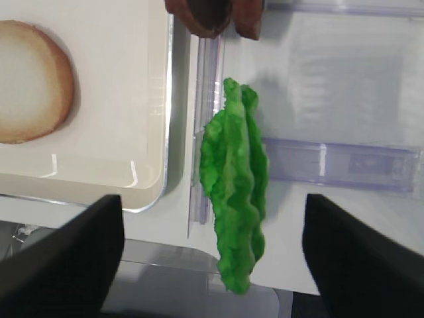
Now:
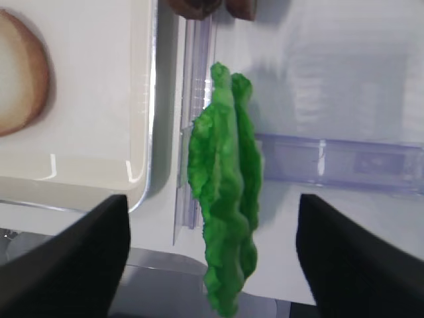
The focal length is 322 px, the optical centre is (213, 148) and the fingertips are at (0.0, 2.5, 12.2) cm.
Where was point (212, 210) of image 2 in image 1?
[228, 202]
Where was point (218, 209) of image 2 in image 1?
[233, 200]
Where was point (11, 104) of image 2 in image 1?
[41, 111]
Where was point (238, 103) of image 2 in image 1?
[247, 113]
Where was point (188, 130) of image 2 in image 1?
[200, 135]
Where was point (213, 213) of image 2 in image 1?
[229, 204]
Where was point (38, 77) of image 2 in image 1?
[65, 87]
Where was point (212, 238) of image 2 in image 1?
[224, 231]
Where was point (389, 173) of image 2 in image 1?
[380, 173]
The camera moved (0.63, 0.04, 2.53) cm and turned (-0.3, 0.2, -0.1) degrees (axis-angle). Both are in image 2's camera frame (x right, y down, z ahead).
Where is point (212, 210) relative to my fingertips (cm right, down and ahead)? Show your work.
Match in image 1: (228, 202)
Lens distortion: small
Corrected for the turn = (228, 202) rotated by (0.3, -0.2, 0.1) degrees = (227, 200)
Parallax in x = 227 - 212 = 15 px
Pixels from centre = 227 - 213 = 14 px
Depth = (focal length × move right - pixels from centre × move ahead) / parallax = (322 × 0.63 - 14 × 2.53) / 15 = (202.86 - 35.42) / 15 = 167.44 / 15 = 11.2 cm
Right of the camera = (x - centre x) × depth / focal length = (212 - 213) × 11.2 / 322 = 0.0 cm
Down from the camera = (y - centre y) × depth / focal length = (210 - 148) × 11.2 / 322 = 2.2 cm
Offset = (right, down, depth) - fingertips = (0.0, 2.2, 11.2) - (0.0, 2.5, 12.2) = (0.0, -0.3, -1.0) cm
Between the fingers? yes
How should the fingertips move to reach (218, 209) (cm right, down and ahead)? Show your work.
Match in image 1: (233, 200)
Lens distortion: small
Corrected for the turn = (233, 200) rotated by (0.3, -0.2, 0.1) degrees = (232, 198)
Parallax in x = 232 - 218 = 14 px
Pixels from centre = 232 - 213 = 19 px
Depth = (focal length × move right - pixels from centre × move ahead) / parallax = (322 × 0.63 - 19 × 2.53) / 14 = (202.86 - 48.07) / 14 = 154.79 / 14 = 11.1 cm
Right of the camera = (x - centre x) × depth / focal length = (218 - 213) × 11.1 / 322 = 0.2 cm
Down from the camera = (y - centre y) × depth / focal length = (209 - 148) × 11.1 / 322 = 2.1 cm
Offset = (right, down, depth) - fingertips = (0.2, 2.1, 11.1) - (0.0, 2.5, 12.2) = (0.2, -0.4, -1.1) cm
Between the fingers? yes
